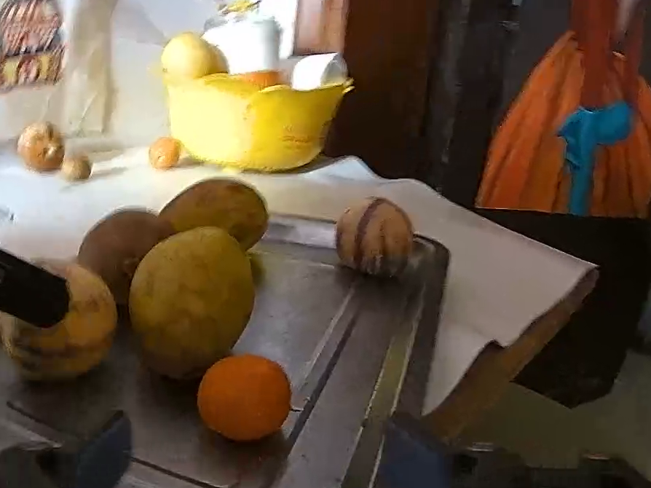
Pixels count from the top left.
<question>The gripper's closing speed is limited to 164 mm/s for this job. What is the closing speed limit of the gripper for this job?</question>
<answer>The gripper's closing speed is limited to 164 mm/s.</answer>
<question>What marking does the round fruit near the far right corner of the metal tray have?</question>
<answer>Dark stripes</answer>
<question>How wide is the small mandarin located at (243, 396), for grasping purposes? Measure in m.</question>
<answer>0.033</answer>
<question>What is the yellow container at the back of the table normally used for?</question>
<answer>It is normally used for holding or carrying things such as food or household items.</answer>
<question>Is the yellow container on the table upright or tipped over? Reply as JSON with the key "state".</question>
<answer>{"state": "upright"}</answer>
